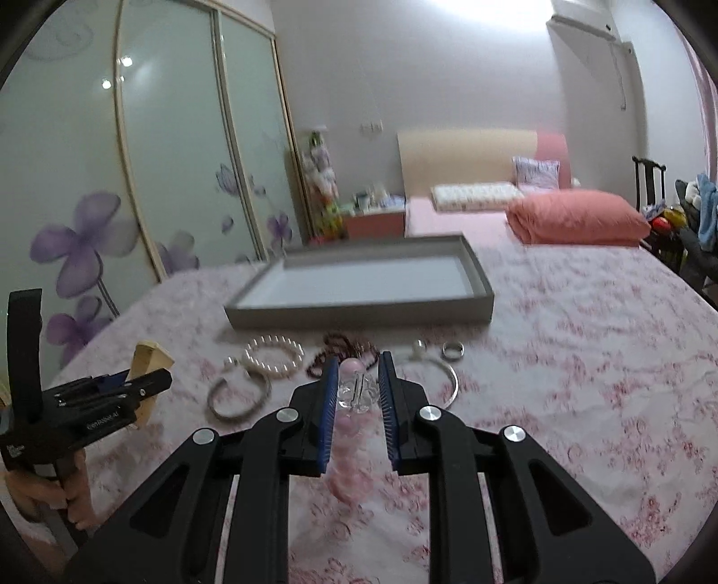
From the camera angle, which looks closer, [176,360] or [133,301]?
[176,360]

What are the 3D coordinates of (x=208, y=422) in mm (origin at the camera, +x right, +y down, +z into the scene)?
(-140, 121, 209)

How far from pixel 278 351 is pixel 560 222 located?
1.162 m

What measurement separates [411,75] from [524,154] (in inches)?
43.22

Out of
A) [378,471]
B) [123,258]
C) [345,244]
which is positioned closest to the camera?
[378,471]

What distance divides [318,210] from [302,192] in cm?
24.6

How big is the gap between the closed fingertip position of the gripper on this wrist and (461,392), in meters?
0.121

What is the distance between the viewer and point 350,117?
1949mm

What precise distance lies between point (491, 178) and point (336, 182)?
1.285 m

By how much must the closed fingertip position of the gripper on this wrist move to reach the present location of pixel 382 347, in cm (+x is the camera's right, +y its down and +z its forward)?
(2.2, 1.9, 14.5)

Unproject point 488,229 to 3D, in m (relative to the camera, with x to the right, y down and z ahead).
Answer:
(0.710, -0.341, 1.372)

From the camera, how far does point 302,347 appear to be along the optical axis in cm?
29.4

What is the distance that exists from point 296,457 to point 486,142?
2.327 m

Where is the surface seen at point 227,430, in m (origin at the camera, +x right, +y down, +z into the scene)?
(-0.115, 0.121, 0.201)

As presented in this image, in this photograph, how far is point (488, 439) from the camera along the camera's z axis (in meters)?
0.065

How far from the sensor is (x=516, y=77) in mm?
1468

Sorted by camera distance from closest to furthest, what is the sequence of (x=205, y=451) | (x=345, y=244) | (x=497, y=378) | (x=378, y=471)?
(x=205, y=451) → (x=378, y=471) → (x=497, y=378) → (x=345, y=244)

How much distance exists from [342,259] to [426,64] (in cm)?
215.5

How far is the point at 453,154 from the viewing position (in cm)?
188.4

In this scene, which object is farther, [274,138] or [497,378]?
[274,138]

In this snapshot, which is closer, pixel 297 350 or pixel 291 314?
pixel 297 350

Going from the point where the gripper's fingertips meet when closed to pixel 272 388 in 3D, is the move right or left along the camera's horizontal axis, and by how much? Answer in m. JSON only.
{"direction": "left", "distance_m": 0.084}

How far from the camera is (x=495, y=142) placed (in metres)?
1.750

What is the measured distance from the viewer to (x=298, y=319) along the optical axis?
31.2cm

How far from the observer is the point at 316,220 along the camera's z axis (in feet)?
7.503

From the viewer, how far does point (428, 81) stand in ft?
5.521

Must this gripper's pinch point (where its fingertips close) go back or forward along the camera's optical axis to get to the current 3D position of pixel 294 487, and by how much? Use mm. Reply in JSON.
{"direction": "forward", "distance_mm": 23}
